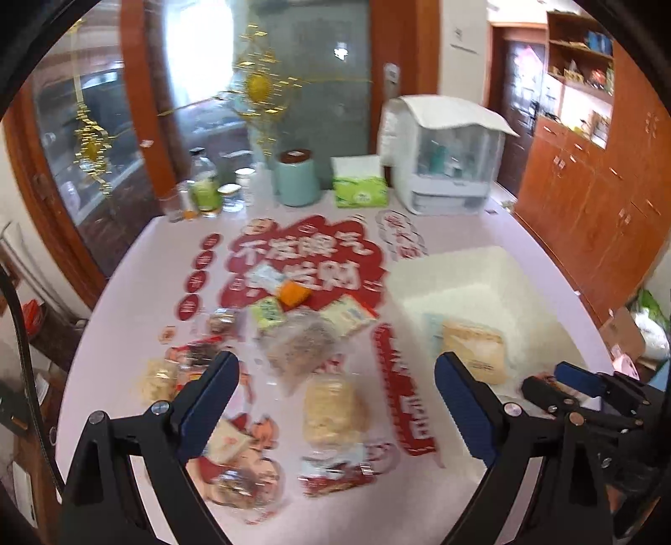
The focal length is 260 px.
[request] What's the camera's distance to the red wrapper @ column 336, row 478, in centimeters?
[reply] From where the picture was taken, the red wrapper @ column 336, row 478 is about 23.2 cm away.
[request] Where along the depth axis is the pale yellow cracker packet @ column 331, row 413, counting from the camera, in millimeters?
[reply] The pale yellow cracker packet @ column 331, row 413 has a depth from the camera of 276 mm.
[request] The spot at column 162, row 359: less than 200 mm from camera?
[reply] Nope
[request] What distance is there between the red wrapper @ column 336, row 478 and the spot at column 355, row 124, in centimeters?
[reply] A straight line from the red wrapper @ column 336, row 478 to the spot at column 355, row 124 would be 76.8 cm long.
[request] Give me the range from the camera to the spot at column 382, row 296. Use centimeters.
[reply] From where the picture was taken, the spot at column 382, row 296 is about 43.6 cm away.
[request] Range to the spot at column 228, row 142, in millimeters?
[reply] Seen from the camera, the spot at column 228, row 142 lies at a depth of 600 mm.
